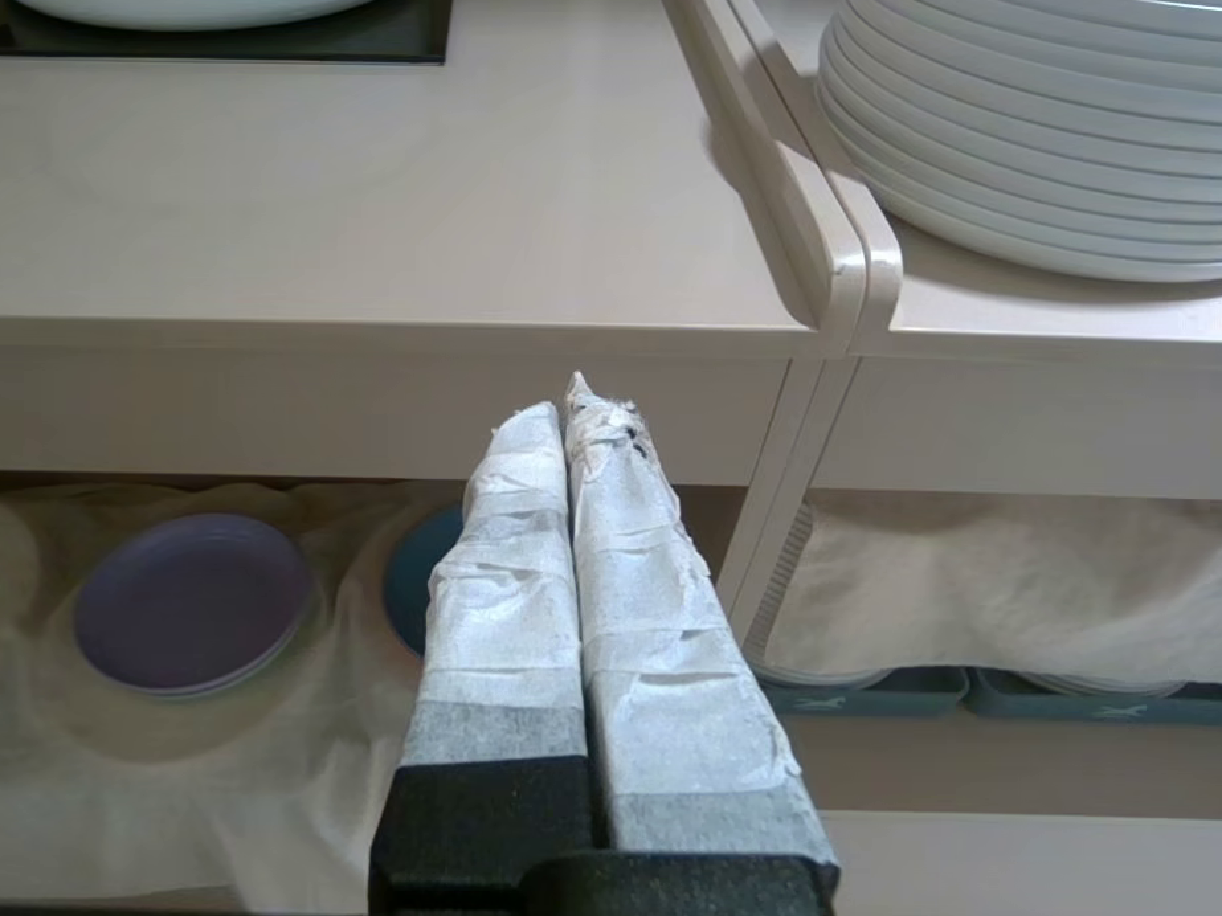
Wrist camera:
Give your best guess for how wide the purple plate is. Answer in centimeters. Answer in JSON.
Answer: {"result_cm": 18.5}
